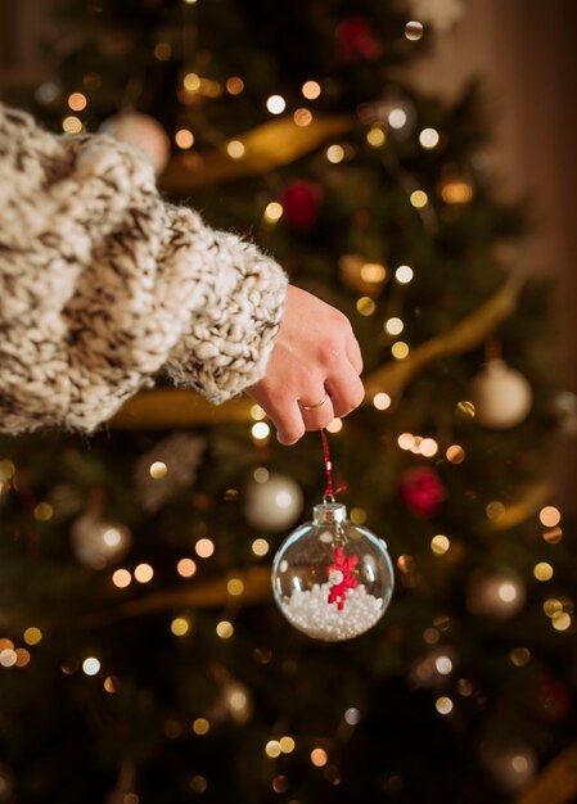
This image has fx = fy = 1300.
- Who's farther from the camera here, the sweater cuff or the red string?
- the red string
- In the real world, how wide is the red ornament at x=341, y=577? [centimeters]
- around 1.9 cm
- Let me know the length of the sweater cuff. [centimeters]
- around 8.8 cm
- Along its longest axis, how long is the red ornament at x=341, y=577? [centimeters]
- around 3.7 cm
